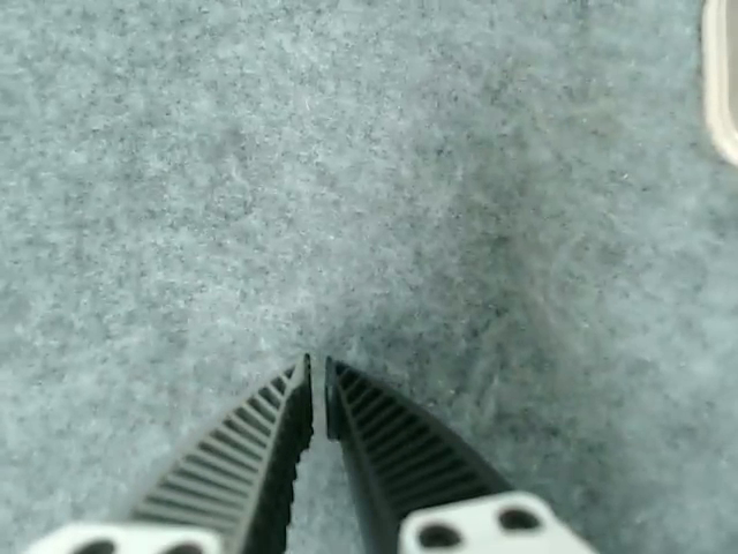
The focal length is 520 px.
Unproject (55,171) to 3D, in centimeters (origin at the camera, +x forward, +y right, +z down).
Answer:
(15.7, -9.0, -2.9)

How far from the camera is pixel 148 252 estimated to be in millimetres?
157

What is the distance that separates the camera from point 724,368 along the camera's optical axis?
159mm

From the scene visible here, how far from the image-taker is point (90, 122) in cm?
15.9

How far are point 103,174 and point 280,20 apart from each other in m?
0.072

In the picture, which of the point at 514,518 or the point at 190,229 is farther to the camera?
the point at 190,229

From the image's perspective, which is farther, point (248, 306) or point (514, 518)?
point (248, 306)

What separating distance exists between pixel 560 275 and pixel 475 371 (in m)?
0.039

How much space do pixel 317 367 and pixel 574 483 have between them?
0.082m

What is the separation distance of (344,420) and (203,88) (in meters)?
0.110

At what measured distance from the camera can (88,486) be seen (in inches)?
5.93

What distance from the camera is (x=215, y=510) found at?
0.081 meters

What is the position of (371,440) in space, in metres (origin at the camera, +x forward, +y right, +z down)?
(0.097, 0.003, 0.031)

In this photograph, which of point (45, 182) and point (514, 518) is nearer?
point (514, 518)

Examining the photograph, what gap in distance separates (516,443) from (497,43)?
0.401 feet

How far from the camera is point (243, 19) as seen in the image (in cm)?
16.2

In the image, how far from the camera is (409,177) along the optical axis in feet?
0.527

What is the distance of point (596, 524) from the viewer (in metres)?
0.153

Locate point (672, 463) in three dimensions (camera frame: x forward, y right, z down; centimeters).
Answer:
(15.5, 9.3, 5.7)

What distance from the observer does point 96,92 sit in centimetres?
15.9
